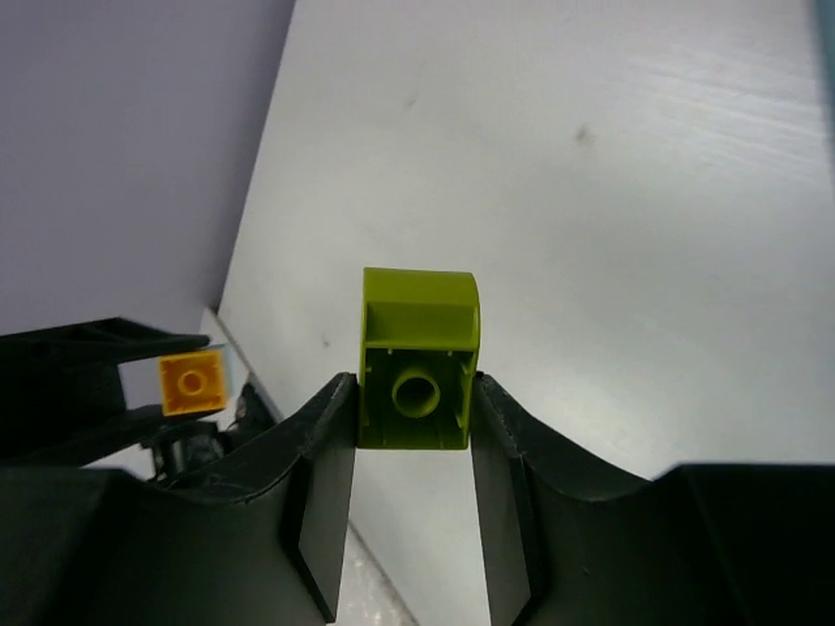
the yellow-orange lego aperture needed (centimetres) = 3
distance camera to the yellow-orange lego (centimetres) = 28
